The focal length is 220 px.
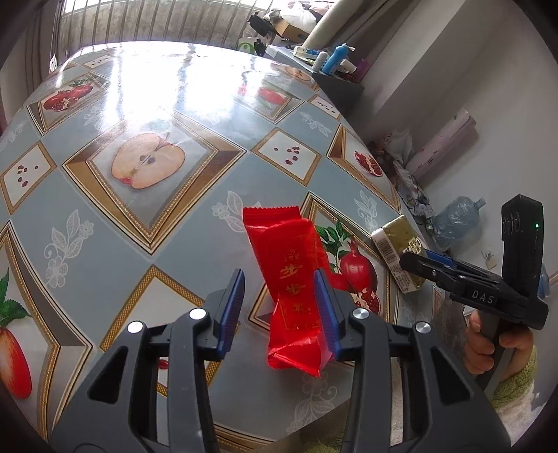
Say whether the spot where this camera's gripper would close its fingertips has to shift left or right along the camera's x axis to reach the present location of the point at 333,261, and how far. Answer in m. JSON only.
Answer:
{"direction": "right", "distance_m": 0.045}

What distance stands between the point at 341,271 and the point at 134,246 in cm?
16.3

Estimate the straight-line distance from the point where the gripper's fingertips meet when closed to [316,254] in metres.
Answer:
0.03

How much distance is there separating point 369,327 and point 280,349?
5.7 centimetres

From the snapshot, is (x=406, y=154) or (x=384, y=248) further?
(x=406, y=154)

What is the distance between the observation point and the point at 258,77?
32.4 centimetres

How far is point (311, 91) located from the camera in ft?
1.25

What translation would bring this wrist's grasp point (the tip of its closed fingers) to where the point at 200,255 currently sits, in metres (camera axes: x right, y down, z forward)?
(-0.053, -0.012, 0.005)

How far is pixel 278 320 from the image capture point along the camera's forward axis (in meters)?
0.12

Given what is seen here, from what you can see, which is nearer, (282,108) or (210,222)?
(210,222)

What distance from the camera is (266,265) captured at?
0.12 m

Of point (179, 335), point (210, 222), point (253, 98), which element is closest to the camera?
point (179, 335)

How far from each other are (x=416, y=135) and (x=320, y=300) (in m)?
1.90

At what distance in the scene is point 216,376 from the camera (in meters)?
0.10

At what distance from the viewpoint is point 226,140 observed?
0.20m

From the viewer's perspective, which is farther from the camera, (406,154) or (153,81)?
(406,154)

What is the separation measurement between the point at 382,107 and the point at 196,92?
1315 millimetres

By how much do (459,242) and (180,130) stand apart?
1.86 metres

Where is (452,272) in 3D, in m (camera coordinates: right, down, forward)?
(0.144, 0.043, 0.133)

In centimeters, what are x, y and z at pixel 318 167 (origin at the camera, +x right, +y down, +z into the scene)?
(4.4, -6.2, 24.0)

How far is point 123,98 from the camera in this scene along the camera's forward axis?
0.582 feet

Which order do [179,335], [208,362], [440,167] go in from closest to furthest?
1. [179,335]
2. [208,362]
3. [440,167]

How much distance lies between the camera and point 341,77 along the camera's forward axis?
0.95m

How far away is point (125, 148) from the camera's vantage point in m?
0.15

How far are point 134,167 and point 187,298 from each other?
11.6cm

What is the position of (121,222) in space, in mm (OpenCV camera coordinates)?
(-112, 1, 121)

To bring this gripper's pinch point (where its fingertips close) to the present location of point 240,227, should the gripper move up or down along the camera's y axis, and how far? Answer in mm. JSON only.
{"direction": "up", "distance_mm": 30}
